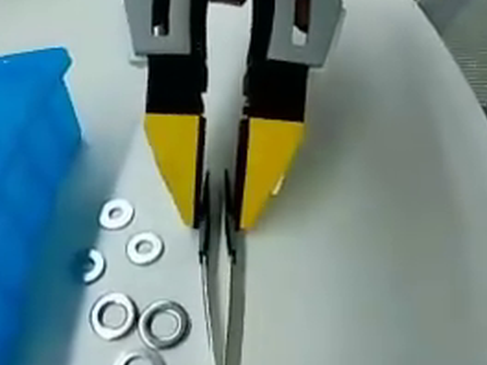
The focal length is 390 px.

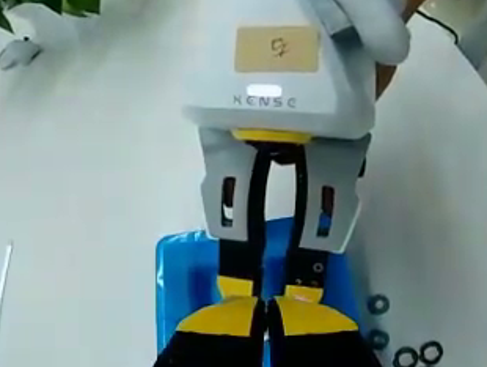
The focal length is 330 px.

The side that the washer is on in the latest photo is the right.
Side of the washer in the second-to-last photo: left.
